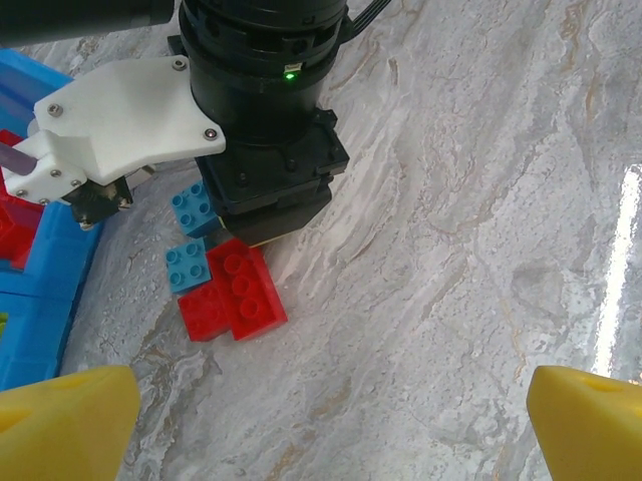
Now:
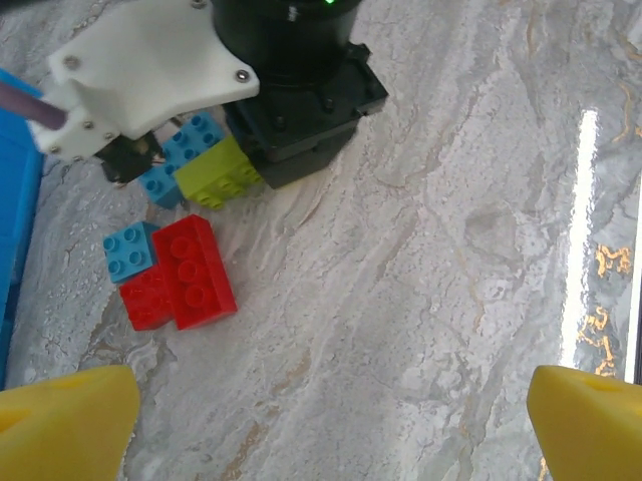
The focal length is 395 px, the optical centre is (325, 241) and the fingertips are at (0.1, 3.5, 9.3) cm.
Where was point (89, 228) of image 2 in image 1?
[152, 240]
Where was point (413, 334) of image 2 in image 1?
[453, 376]
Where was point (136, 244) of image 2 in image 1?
[197, 258]
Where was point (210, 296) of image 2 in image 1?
[264, 308]
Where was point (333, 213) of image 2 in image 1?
[385, 251]
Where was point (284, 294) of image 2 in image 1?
[331, 322]
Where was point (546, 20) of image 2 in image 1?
[605, 90]
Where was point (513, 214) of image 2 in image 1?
[560, 272]
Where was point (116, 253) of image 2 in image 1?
[178, 265]
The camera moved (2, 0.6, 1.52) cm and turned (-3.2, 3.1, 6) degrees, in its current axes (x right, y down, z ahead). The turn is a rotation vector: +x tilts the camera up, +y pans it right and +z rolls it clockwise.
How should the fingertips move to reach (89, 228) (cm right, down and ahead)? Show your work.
Match in image 1: (152, 240)
Lens distortion: small
Corrected for the turn = (152, 240) rotated by (3.2, -3.1, -6) degrees = (126, 237)
Disparity in x = 126 − 89 = 37 px
Pixels from centre = 126 − 325 = -199 px
Depth = (focal length × move right − pixels from centre × move ahead) ÷ disparity = (395 × 2 − (-199) × 1.52) ÷ 37 = (790 − (-302.48)) ÷ 37 = 1092.48 ÷ 37 = 29.5 cm
Right of the camera ≈ -17.8 cm
Down from the camera ≈ -0.9 cm
Offset = (right, down, depth) − fingertips = (-17.8, -0.9, 29.5) − (0.1, 3.5, 9.3) = (-17.9, -4.4, 20.2) cm
If I closed now, would that point be between the fingertips? no
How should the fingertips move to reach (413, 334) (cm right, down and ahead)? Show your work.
Match in image 1: (453, 376)
Lens distortion: small
Corrected for the turn = (453, 376) rotated by (3.2, -3.1, -6) degrees = (440, 337)
Disparity in x = 440 − 413 = 27 px
Pixels from centre = 440 − 325 = 115 px
Depth = (focal length × move right − pixels from centre × move ahead) ÷ disparity = (395 × 2 − 115 × 1.52) ÷ 27 = (790 − 174.8) ÷ 27 = 615.2 ÷ 27 = 22.8 cm
Right of the camera = (x − centre x) × depth ÷ focal length = (413 − 325) × 22.8 ÷ 395 = 5.1 cm
Down from the camera = (y − centre y) × depth ÷ focal length = (334 − 241) × 22.8 ÷ 395 = 5.4 cm
Offset = (right, down, depth) − fingertips = (5.1, 5.4, 22.8) − (0.1, 3.5, 9.3) = (5.0, 1.9, 13.5) cm
If I closed now, would that point be between the fingertips? no
